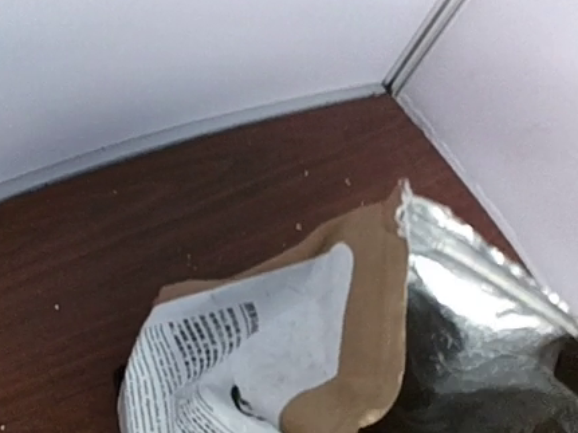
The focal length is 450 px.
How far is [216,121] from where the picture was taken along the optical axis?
584mm

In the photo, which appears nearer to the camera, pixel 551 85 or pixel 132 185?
pixel 132 185

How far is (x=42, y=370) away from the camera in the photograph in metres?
0.34

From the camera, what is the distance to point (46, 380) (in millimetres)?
339

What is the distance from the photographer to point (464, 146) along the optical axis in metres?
0.74

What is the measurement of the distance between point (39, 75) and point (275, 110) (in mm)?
342

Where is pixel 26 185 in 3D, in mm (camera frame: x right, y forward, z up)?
(-287, 438, 39)

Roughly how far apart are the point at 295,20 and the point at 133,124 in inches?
9.17

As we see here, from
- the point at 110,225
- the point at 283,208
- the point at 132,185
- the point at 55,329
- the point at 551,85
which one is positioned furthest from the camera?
the point at 551,85

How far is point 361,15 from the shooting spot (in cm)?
59.0

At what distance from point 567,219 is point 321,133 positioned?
1.366 ft

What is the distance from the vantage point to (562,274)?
25.97 inches

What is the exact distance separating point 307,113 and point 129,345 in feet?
1.37

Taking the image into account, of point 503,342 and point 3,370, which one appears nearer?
point 503,342

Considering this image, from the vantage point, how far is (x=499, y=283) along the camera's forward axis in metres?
0.14

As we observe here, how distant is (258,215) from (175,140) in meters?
0.14

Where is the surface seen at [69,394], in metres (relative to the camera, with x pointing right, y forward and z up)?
(-0.193, 0.340, -0.152)

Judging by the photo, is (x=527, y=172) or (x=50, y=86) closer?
(x=50, y=86)

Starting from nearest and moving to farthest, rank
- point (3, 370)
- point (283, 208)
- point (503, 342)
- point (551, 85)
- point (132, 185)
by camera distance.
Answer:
point (503, 342) → point (3, 370) → point (132, 185) → point (283, 208) → point (551, 85)

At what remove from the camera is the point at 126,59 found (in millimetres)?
423

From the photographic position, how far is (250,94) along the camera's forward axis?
59.8 cm

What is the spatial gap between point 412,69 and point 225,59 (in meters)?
0.39

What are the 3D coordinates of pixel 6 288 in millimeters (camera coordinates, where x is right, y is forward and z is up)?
(-271, 369, -64)
